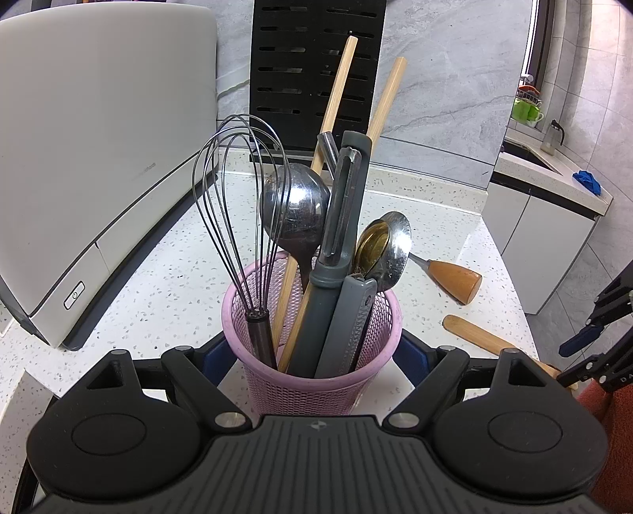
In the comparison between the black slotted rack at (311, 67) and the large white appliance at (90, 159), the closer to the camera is the large white appliance.
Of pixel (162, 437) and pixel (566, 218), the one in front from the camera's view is pixel (162, 437).
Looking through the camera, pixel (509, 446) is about 5 cm away.
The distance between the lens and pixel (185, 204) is 37 cm.
